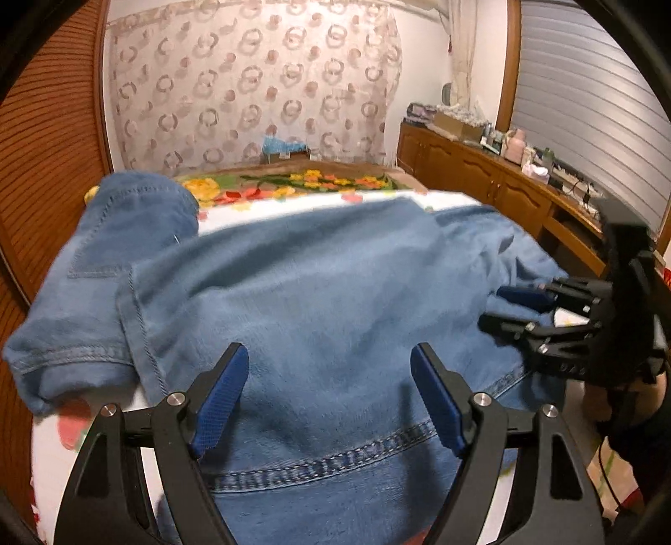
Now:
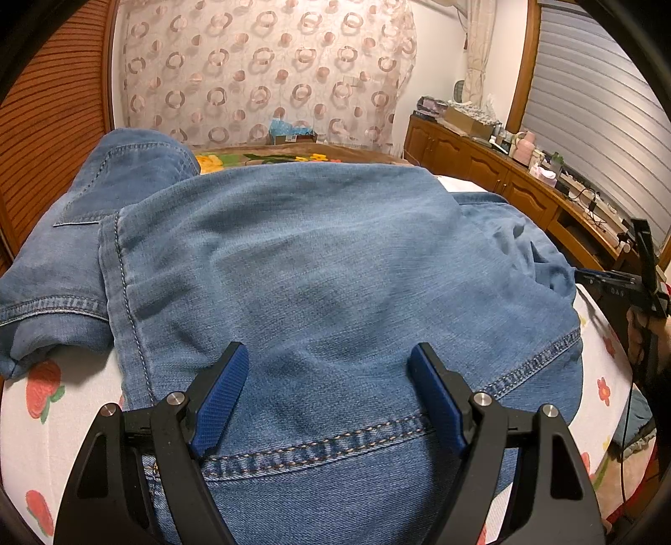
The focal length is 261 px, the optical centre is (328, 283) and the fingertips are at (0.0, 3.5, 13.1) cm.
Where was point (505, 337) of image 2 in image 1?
[479, 359]
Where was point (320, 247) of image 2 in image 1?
[310, 289]
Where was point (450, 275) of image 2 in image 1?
[430, 305]
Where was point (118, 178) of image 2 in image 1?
[122, 224]
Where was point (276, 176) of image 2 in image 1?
[269, 233]
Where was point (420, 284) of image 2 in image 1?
[402, 313]
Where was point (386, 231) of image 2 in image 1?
[369, 269]
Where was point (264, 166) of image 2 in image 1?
[257, 224]
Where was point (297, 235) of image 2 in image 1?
[290, 280]
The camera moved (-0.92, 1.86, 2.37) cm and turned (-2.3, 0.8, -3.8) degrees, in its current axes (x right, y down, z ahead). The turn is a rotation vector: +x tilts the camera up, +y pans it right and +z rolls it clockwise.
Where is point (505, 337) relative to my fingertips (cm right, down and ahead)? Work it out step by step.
Same point in image 1: (479, 359)
Lens distortion: too large to triangulate
Depth ≈ 12.5 cm
Right of the camera ≈ 10.4 cm
Down from the camera ≈ 3.2 cm
Offset = (right, down, depth) − fingertips = (10.4, 3.2, 12.5) − (0.0, 3.5, 13.1) = (10.4, -0.3, -0.6) cm
Between the fingers? no
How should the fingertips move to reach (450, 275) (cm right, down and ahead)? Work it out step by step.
Same point in image 1: (430, 305)
Lens distortion: too large to triangulate
Depth ≈ 15.1 cm
Right of the camera ≈ 7.6 cm
Down from the camera ≈ -0.5 cm
Offset = (right, down, depth) − fingertips = (7.6, -0.5, 15.1) − (0.0, 3.5, 13.1) = (7.6, -4.0, 2.0) cm
Between the fingers? no
